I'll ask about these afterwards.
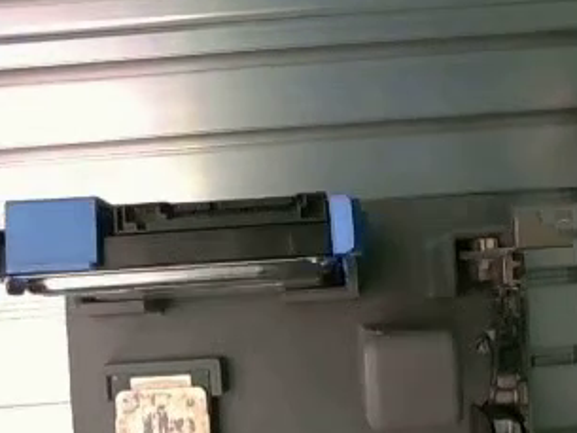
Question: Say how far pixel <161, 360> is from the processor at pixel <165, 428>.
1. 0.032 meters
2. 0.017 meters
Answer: 1

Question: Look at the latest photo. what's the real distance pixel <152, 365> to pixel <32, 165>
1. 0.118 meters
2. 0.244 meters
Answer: 1

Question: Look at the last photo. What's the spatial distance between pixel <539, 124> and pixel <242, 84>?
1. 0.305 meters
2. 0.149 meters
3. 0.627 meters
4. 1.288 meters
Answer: 2

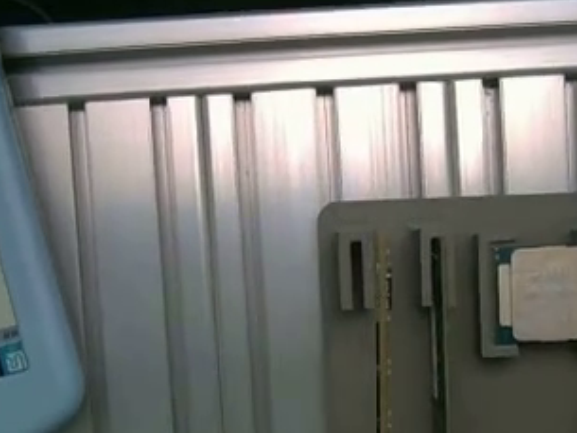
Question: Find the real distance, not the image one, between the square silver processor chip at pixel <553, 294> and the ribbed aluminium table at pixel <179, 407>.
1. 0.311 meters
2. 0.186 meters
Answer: 2

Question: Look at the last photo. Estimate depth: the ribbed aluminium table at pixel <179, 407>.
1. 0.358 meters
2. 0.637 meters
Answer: 1

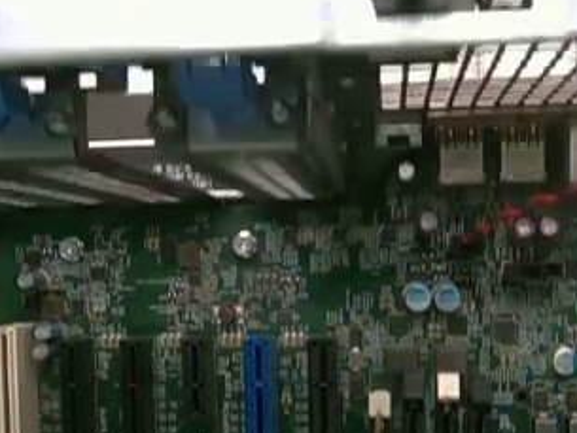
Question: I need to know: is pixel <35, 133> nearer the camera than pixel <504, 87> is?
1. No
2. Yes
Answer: 2

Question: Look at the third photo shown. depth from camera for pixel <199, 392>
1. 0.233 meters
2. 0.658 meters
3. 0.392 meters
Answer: 1

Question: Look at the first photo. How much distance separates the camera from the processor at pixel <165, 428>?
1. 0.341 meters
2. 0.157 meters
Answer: 1

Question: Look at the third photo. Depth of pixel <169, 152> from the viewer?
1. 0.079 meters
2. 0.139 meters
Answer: 2

